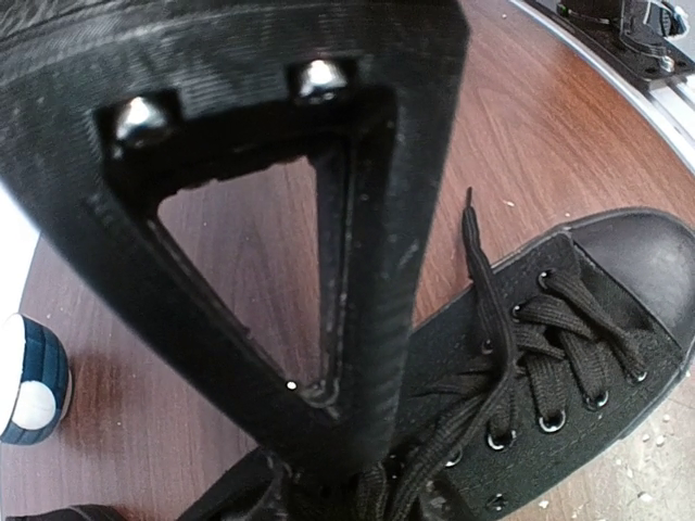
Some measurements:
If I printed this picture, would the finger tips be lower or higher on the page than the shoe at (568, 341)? Lower.
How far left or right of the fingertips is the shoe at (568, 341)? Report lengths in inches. Right: 2.7 in.
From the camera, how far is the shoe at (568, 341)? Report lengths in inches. 4.2 in.
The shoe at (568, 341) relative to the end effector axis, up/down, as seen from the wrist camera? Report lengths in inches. Up: 0.9 in.
